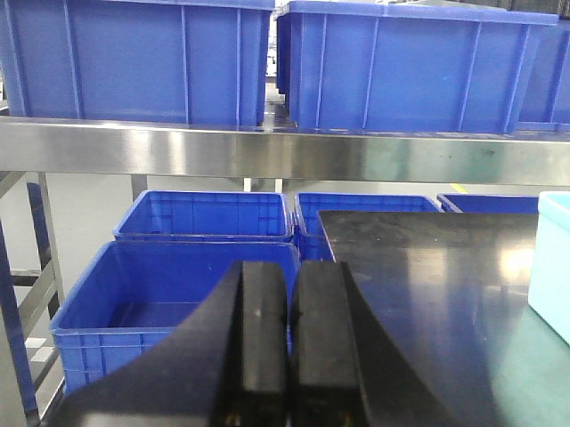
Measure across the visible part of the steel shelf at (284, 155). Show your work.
True size ≈ 5.8 cm
Endpoints: (284, 178), (285, 133)
Apparent size = √((285 − 284)² + (178 − 133)²) = 45 px
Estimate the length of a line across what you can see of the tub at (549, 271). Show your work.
True size ≈ 10.7 cm
Endpoints: (549, 192), (549, 325)
Apparent size = 325 − 192 = 133 px
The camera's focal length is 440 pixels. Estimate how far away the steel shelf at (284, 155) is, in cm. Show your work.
Depth = focal length × true size ÷ apparent size = 440 × 5.8 ÷ 45 = 56.7 cm
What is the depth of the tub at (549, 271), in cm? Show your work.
Depth = focal length × true size ÷ apparent size = 440 × 10.7 ÷ 133 = 35.4 cm
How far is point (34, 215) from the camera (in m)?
1.20
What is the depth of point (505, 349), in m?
0.34
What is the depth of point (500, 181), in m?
0.57
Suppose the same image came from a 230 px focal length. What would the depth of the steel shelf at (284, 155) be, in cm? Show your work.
Depth = focal length × true size ÷ apparent size = 230 × 5.8 ÷ 45 = 29.6 cm
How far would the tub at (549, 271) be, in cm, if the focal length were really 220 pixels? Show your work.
Depth = focal length × true size ÷ apparent size = 220 × 10.7 ÷ 133 = 17.7 cm
